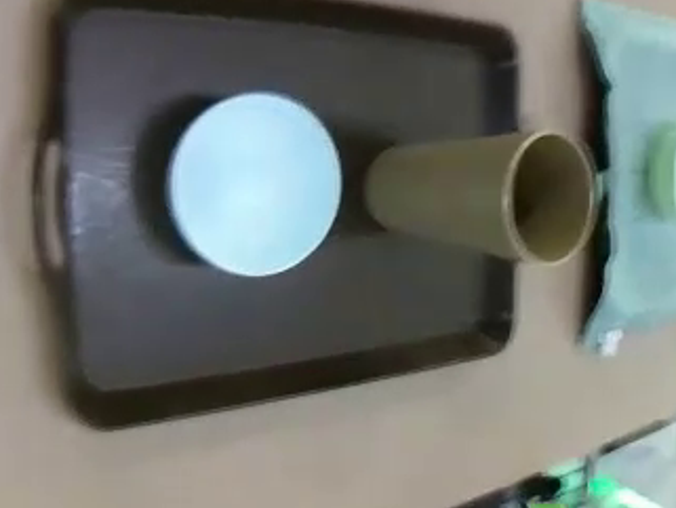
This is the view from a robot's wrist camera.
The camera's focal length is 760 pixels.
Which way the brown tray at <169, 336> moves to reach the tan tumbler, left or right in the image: right.
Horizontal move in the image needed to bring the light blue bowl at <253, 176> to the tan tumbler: right.
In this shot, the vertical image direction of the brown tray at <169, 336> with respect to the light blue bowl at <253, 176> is down.
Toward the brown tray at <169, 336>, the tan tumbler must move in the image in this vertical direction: down.
